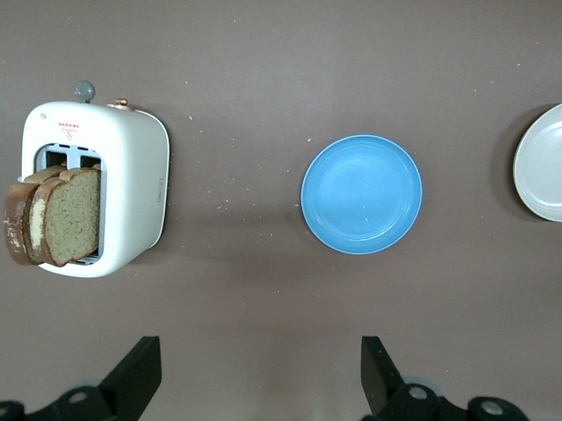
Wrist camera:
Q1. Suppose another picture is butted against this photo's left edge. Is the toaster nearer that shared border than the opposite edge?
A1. Yes.

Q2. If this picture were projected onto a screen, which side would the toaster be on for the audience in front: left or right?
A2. Left.

